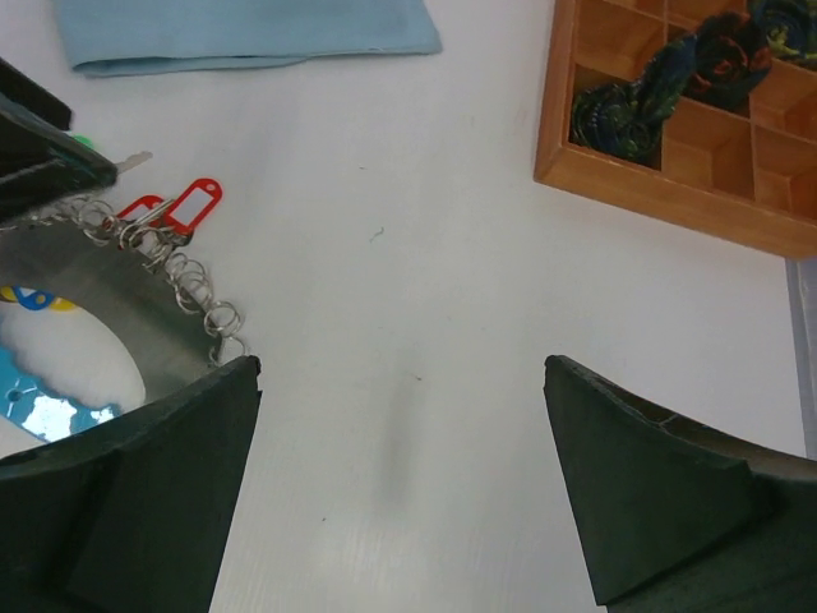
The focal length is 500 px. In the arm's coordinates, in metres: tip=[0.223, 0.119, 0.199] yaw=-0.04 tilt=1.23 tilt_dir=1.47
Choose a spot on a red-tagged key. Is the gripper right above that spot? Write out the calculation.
Red-tagged key: pixel (199, 198)
Going straight down, the gripper lands at: (354, 428)
Error right in the image ≈ -0.117 m
Error up in the image ≈ 0.157 m
Image right, in the arm's axes = (cos(yaw), sin(yaw)) = (cos(-0.04), sin(-0.04)) = (0.999, -0.040)
Image up, in the arm's axes = (-sin(yaw), cos(yaw)) = (0.040, 0.999)
Move = error right × image right + error up × image up = -0.117 × (0.999, -0.040) + 0.157 × (0.040, 0.999) = (-0.111, 0.162) m
Target = tip + move = (0.223, 0.119) + (-0.111, 0.162) = (0.112, 0.281) m
Distance to move = √((-0.111)² + 0.162²) = 0.196 m
Lined up (within 0.02 m)? 0.196 ≥ 0.02, so no
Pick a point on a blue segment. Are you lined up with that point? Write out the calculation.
Blue segment: pixel (49, 415)
Going straight down, the gripper lands at: (354, 428)
Error right in the image ≈ -0.181 m
Error up in the image ≈ 0.003 m
Image right, in the arm's axes = (cos(yaw), sin(yaw)) = (cos(-0.04), sin(-0.04)) = (0.999, -0.040)
Image up, in the arm's axes = (-sin(yaw), cos(yaw)) = (0.040, 0.999)
Move = error right × image right + error up × image up = -0.181 × (0.999, -0.040) + 0.003 × (0.040, 0.999) = (-0.181, 0.010) m
Target = tip + move = (0.223, 0.119) + (-0.181, 0.010) = (0.042, 0.129) m
Distance to move = √((-0.181)² + 0.010²) = 0.181 m
Lined up (within 0.02 m)? 0.181 ≥ 0.02, so no
